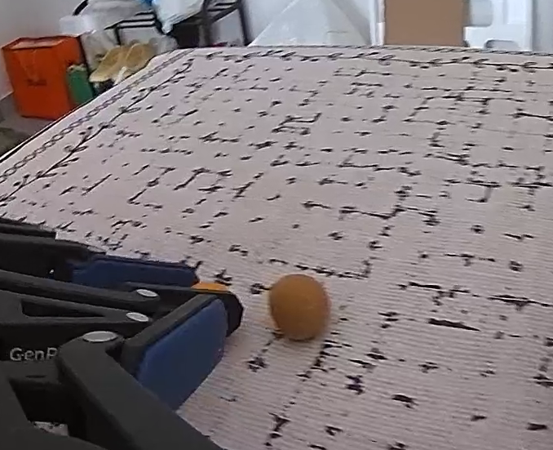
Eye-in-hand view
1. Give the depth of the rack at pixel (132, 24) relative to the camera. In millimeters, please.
2005 mm
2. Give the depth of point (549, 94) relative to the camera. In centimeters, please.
36.9 cm
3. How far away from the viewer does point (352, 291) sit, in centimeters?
26.3 cm
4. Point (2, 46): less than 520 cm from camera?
yep
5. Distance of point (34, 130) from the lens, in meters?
2.448 m
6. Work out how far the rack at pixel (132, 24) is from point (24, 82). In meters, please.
0.773 m
